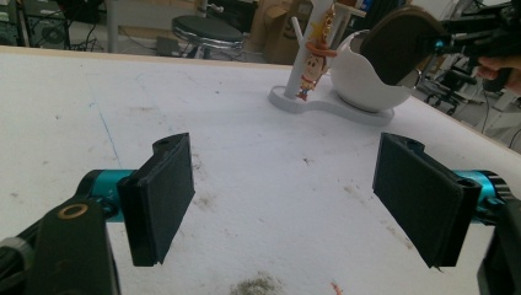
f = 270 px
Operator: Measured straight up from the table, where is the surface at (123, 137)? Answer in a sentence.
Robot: Relative to the table, the height of the surface at (123, 137) is 0.0 inches.
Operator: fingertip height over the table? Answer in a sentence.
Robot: The fingertips are 3.4 inches off the table.
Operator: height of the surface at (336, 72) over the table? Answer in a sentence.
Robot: The surface at (336, 72) is 2.1 inches above the table.
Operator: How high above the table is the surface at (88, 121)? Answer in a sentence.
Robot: The surface at (88, 121) is 0.0 inches above the table.
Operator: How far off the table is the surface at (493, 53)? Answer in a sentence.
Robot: Relative to the table, the height of the surface at (493, 53) is 5.8 inches.
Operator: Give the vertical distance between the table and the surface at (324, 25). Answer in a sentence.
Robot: The surface at (324, 25) is 4.6 inches above the table.
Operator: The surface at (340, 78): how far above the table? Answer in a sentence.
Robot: The surface at (340, 78) is 1.9 inches above the table.
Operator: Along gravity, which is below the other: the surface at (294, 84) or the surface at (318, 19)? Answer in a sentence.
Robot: The one that's lower is the surface at (294, 84).
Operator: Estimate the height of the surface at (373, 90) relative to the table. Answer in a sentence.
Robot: Measured up from the table, the surface at (373, 90) is at 2.2 inches.
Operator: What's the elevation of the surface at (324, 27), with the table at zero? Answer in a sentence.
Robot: The surface at (324, 27) is 4.5 inches above the table.
